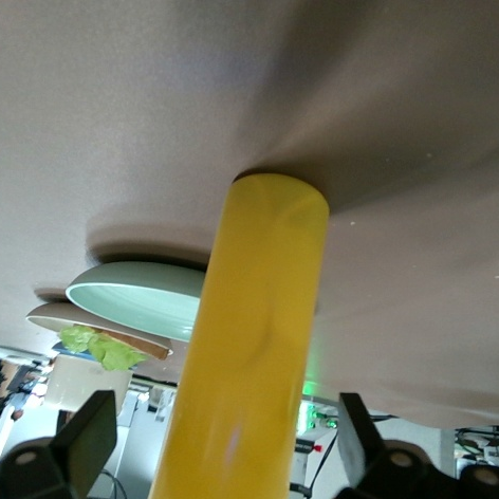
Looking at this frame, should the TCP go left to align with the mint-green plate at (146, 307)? yes
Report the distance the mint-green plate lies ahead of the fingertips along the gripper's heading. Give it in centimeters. About 24.8 cm along the axis.
